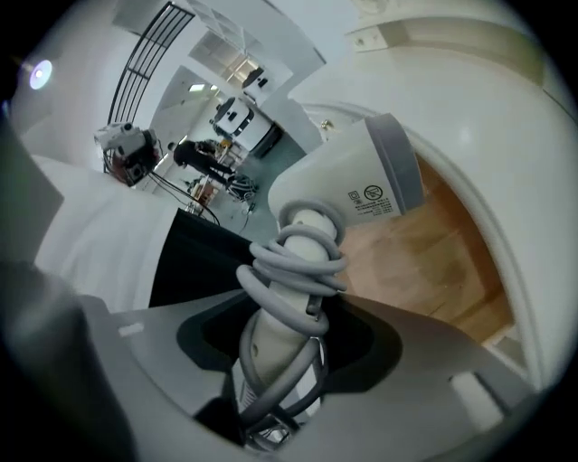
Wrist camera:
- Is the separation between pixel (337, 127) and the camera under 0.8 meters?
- Yes
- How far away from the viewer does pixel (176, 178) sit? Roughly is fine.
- 3.5 meters
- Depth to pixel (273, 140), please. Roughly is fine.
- 2.1 meters
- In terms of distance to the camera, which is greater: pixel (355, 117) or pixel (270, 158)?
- Pixel (270, 158)
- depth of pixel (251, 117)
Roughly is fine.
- 1.7 meters
